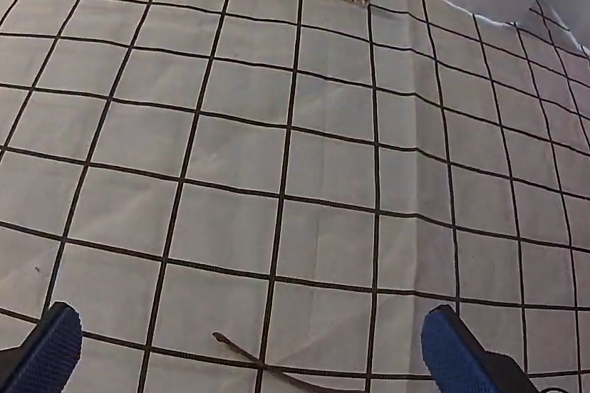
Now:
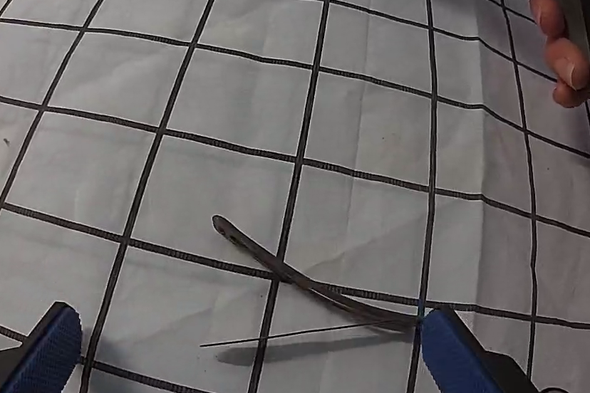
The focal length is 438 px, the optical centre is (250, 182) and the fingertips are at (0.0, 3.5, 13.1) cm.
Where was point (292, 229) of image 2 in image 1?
[270, 330]
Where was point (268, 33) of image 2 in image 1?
[242, 163]
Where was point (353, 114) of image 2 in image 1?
[311, 236]
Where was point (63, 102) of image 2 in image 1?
[79, 234]
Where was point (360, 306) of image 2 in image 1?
[321, 388]
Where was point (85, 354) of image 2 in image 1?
out of view
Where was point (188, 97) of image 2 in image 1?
[182, 229]
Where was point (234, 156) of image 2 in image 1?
[223, 277]
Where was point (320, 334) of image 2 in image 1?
out of view
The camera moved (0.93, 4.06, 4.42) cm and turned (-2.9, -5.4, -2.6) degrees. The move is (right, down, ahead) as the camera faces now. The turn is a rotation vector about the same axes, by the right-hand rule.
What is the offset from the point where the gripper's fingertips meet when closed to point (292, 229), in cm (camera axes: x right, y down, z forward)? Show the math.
In image 1: (270, 330)
Lens distortion: too large to triangulate
Estimated depth ~ 13.6 cm
Right of the camera = (x - centre x) * depth / focal length = (292 - 250) * 13.6 / 438 = 1.3 cm
Down from the camera = (y - centre y) * depth / focal length = (229 - 182) * 13.6 / 438 = 1.5 cm
Offset = (right, down, depth) - fingertips = (1.3, 1.5, 13.6) - (0.0, 3.5, 13.1) = (1.3, -2.0, 0.5) cm
Between the fingers? maybe
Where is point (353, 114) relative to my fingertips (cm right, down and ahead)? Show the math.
In image 1: (311, 236)
Lens distortion: small
With the camera's turn undone = (311, 236) rotated by (2.9, 5.4, 2.6) degrees = (351, 218)
Shift in y = 218 - 114 = 104 px
Pixels from centre = 218 - 182 = 36 px
Depth = (focal length * move down - pixels from centre * move ahead) / shift = (438 * 4.06 - 36 * 4.42) / 104 = (1778.28 - 159.12) / 104 = 1619.16 / 104 = 15.6 cm
Right of the camera = (x - centre x) * depth / focal length = (353 - 250) * 15.6 / 438 = 3.7 cm
Down from the camera = (y - centre y) * depth / focal length = (114 - 182) * 15.6 / 438 = -2.4 cm
Offset = (right, down, depth) - fingertips = (3.7, -2.4, 15.6) - (0.0, 3.5, 13.1) = (3.7, -5.9, 2.5) cm
Between the fingers? no
